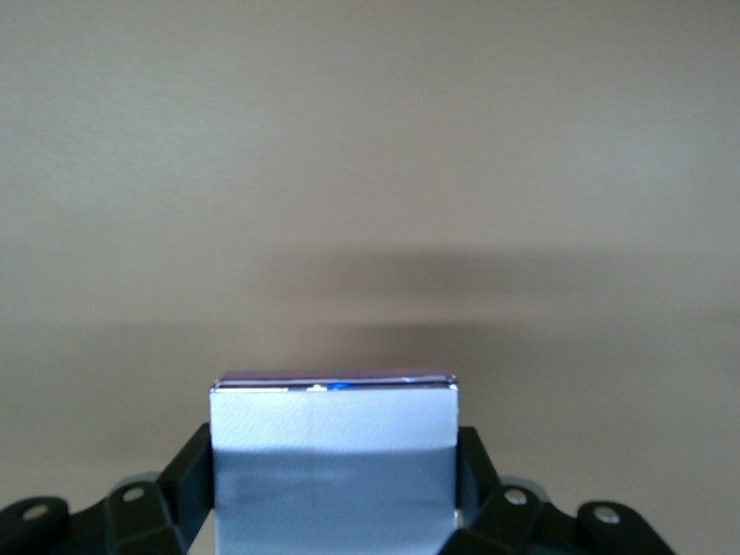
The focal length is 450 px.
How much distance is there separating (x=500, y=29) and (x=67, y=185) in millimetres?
274

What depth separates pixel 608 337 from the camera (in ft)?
1.01

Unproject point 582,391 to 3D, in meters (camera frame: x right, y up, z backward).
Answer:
(0.148, -0.079, -0.315)

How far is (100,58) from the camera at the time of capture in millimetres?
251

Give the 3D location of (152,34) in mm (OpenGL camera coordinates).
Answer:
(-125, 139, -251)

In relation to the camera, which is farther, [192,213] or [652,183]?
[652,183]

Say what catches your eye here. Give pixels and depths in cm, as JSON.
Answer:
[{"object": "pale lavender phone", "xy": [333, 457], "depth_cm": 13.8}]

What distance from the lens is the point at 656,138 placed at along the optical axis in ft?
0.95

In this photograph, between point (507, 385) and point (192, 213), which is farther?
point (507, 385)

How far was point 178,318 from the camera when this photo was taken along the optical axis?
0.28 meters

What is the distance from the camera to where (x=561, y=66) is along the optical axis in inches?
10.85

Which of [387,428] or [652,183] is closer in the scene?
[387,428]

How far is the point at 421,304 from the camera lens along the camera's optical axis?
0.29m

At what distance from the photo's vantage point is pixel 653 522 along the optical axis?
0.34 metres

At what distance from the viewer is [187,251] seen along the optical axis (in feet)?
0.89

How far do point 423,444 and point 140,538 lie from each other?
0.262ft

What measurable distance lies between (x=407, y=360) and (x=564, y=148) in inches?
6.71

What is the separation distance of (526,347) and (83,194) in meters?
0.29
